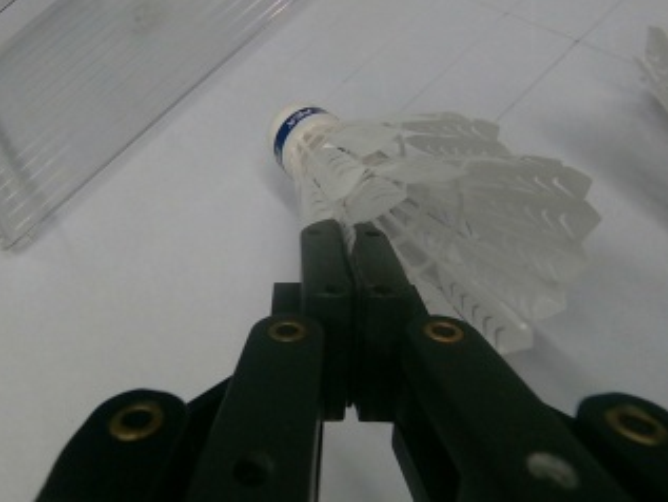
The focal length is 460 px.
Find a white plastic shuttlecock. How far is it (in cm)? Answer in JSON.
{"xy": [481, 211], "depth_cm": 11.0}
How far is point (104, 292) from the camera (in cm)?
18.0
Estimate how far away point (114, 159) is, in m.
0.211
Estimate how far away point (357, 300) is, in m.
0.081
